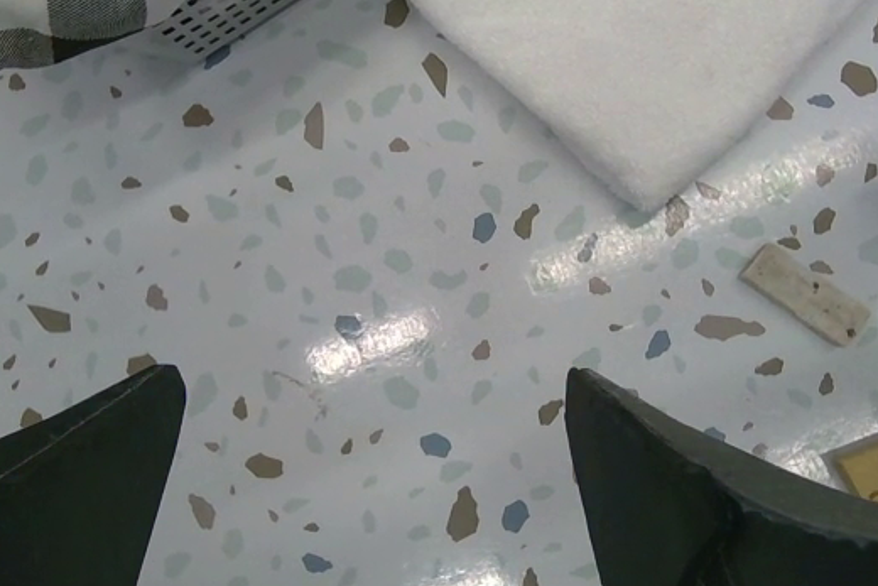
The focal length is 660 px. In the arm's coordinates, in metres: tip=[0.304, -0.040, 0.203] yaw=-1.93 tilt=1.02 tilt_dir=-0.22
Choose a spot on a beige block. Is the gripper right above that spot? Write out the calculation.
Beige block: pixel (806, 293)
Where the gripper would land: (468, 378)
Offset right in the image ≈ 0.158 m
Offset up in the image ≈ 0.040 m
Image right, in the arm's axes = (cos(yaw), sin(yaw)) = (cos(-1.93), sin(-1.93)) = (-0.352, -0.936)
Image up, in the arm's axes = (-sin(yaw), cos(yaw)) = (0.936, -0.352)
Move = offset right × image right + offset up × image up = 0.158 × (-0.352, -0.936) + 0.040 × (0.936, -0.352) = (-0.018, -0.162) m
Goal = tip + move = (0.304, -0.040) + (-0.018, -0.162) = (0.286, -0.202) m
Length of the move = √((-0.018)² + (-0.162)²) = 0.163 m
Lined up (within 0.02 m)? 0.163 ≥ 0.02, so no
